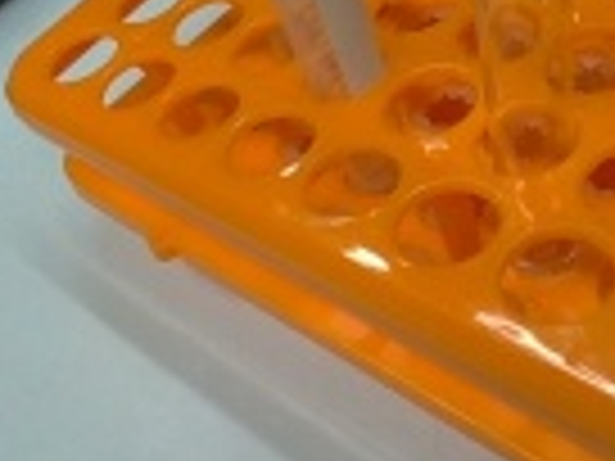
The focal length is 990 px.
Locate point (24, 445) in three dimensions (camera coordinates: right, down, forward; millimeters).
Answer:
(-65, 50, 227)

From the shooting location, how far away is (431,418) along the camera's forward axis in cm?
19.8

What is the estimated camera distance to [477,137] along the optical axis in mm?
177

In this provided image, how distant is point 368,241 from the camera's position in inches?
6.58

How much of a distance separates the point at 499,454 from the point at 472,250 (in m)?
0.04

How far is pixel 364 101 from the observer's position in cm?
19.2

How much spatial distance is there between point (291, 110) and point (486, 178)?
0.152 ft

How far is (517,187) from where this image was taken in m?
0.17

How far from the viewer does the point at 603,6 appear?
18.9cm

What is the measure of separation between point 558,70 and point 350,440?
8.6 centimetres

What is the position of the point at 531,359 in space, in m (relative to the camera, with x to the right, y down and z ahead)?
(0.033, 0.019, 0.143)

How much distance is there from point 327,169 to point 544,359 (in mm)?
61

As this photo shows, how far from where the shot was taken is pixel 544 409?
5.61 inches

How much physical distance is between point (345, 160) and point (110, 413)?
86 millimetres

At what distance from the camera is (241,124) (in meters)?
0.20

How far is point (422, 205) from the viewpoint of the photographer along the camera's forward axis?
17.1 centimetres

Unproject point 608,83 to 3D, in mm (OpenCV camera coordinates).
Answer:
(55, -27, 178)

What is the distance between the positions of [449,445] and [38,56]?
5.30 inches
